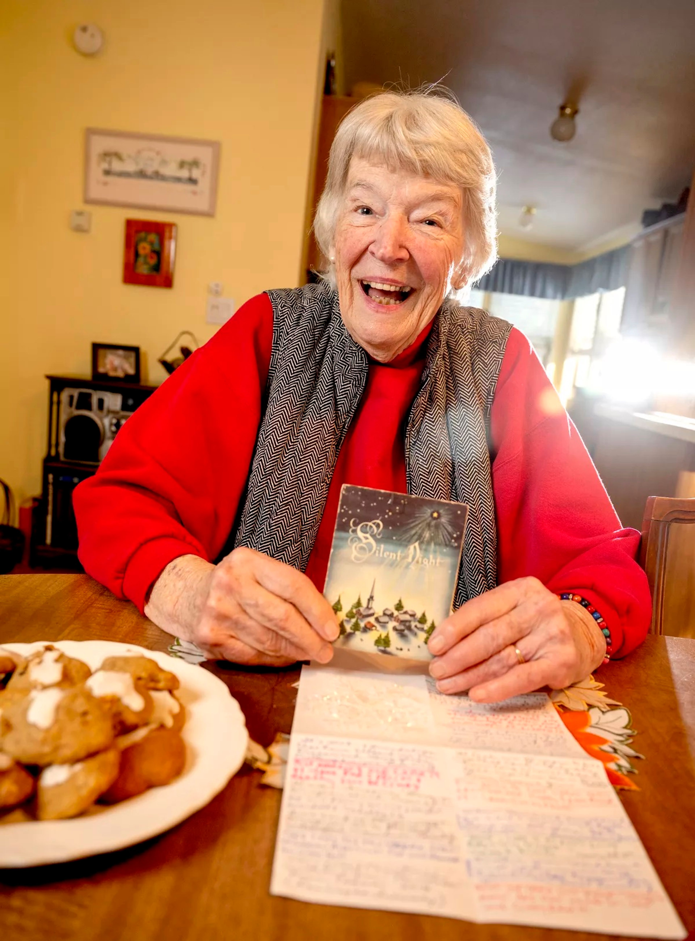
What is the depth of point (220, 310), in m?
3.100
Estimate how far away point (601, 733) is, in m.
0.686
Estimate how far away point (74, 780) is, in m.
0.437
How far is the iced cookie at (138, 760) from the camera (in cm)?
47.6
